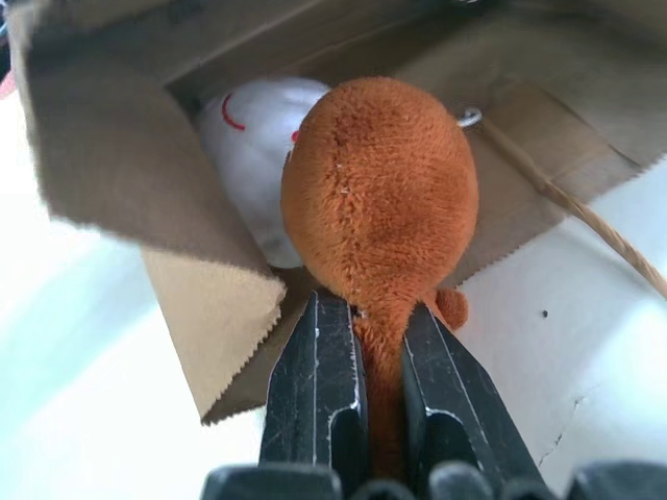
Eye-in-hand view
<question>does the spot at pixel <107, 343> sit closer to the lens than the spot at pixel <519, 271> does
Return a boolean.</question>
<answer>False</answer>
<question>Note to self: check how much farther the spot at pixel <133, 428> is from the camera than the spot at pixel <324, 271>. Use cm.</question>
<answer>7cm</answer>
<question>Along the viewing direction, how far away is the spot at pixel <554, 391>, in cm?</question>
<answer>11cm</answer>
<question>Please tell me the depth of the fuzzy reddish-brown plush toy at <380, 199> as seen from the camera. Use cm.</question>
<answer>8cm</answer>
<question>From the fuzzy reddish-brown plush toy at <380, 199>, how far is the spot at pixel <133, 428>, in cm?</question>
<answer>14cm</answer>
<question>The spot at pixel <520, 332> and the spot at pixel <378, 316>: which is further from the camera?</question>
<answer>The spot at pixel <520, 332></answer>
